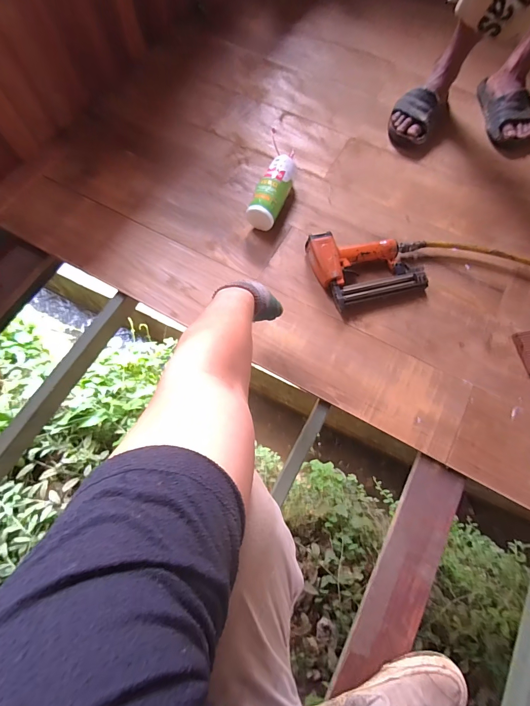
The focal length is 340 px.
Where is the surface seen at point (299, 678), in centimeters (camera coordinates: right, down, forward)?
(12.9, 122.9, 128.1)

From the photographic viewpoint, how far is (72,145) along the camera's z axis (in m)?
0.86

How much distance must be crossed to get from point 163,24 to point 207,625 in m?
1.44

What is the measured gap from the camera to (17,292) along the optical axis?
772 millimetres

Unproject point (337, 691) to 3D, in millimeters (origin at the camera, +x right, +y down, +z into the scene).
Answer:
(112, 520, 522)

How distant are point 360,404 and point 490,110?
0.87m

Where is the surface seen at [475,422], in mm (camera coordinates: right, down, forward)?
(403, 134, 652)

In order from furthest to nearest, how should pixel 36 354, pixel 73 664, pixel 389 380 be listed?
pixel 36 354 > pixel 389 380 > pixel 73 664

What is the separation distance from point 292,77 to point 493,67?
0.53 m

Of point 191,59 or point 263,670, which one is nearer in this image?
point 263,670

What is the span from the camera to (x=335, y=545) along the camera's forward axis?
1.57 meters

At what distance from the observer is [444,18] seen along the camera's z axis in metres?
0.85

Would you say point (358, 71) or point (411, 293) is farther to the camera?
point (358, 71)

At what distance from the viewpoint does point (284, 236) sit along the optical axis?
802 mm

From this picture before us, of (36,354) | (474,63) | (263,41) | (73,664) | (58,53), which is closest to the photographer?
(73,664)

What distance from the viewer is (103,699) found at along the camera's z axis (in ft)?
0.33

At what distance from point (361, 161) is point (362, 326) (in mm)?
460

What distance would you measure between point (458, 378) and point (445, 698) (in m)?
0.50

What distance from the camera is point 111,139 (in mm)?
873

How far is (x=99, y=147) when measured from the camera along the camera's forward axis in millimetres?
860

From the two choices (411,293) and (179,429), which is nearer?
(179,429)

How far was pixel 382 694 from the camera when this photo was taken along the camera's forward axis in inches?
18.83

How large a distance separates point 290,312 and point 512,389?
465 millimetres
